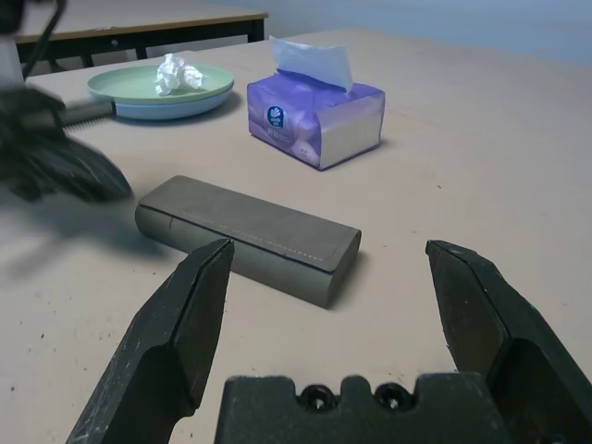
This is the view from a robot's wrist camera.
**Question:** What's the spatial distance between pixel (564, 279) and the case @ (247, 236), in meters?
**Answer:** approx. 0.215 m

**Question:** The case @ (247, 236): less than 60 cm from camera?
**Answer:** yep

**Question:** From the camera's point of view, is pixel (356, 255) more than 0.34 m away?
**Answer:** nope

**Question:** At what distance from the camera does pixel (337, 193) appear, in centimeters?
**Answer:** approx. 32.4 cm

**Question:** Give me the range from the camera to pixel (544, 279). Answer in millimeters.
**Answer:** approx. 244 mm

